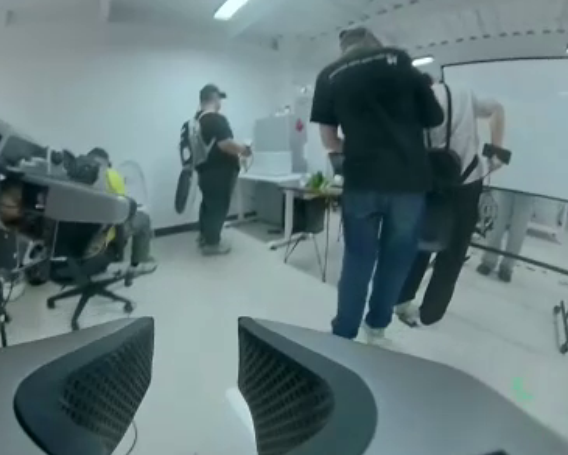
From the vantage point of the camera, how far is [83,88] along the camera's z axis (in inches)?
75.78

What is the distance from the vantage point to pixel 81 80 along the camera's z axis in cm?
188.0

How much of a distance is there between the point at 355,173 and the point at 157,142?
2773 mm

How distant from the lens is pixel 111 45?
6.560ft

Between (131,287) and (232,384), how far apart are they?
4.626 feet

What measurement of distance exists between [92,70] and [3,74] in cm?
122.9

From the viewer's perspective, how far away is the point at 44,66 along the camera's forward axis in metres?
1.48

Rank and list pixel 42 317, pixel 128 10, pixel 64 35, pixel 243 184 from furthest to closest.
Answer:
pixel 243 184
pixel 128 10
pixel 64 35
pixel 42 317

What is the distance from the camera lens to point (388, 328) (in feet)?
5.92

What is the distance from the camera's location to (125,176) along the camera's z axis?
2455 mm

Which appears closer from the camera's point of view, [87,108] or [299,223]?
[87,108]

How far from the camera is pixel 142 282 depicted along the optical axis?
6.820 ft

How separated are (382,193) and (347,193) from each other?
17.2cm

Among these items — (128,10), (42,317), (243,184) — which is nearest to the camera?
(42,317)

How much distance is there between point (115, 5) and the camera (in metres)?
1.75

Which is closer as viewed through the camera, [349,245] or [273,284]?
[349,245]

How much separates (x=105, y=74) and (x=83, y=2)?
42.29 inches

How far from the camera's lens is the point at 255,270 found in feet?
8.57

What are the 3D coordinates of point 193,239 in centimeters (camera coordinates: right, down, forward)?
(-127.5, 19.1, 325.4)

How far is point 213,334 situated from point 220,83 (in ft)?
11.55

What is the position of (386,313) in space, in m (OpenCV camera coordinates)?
(0.655, 0.532, 1.520)

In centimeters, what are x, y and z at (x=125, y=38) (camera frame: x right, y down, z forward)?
(-195.8, -261.2, 209.4)
